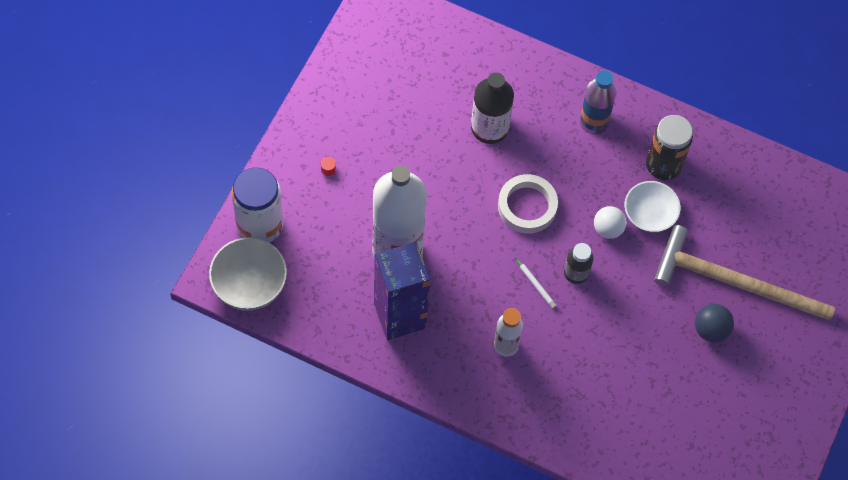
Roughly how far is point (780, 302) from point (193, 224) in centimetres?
157.6

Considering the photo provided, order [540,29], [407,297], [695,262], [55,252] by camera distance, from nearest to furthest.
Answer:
[407,297] < [695,262] < [55,252] < [540,29]

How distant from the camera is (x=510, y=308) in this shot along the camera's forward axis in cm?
301.3

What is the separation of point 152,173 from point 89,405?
585mm

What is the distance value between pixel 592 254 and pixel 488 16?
147.3 cm

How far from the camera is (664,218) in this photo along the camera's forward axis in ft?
10.591

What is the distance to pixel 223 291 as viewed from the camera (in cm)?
313.3

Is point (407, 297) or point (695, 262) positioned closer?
point (407, 297)

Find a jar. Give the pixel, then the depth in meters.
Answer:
[257,204], 3.055 meters

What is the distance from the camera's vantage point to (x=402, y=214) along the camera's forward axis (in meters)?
2.956

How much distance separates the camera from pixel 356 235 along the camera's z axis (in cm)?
320.2

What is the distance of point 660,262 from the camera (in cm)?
318.2

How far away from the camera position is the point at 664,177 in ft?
10.656

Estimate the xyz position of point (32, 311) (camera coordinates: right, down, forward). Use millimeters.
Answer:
(-887, 162, 4124)

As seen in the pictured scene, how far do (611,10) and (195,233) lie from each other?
3.837ft

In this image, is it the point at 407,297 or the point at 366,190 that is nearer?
the point at 407,297

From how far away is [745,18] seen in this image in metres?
4.498

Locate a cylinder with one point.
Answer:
(328, 166)

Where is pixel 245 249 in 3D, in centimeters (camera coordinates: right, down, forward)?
(-30.9, 1.6, 315.5)
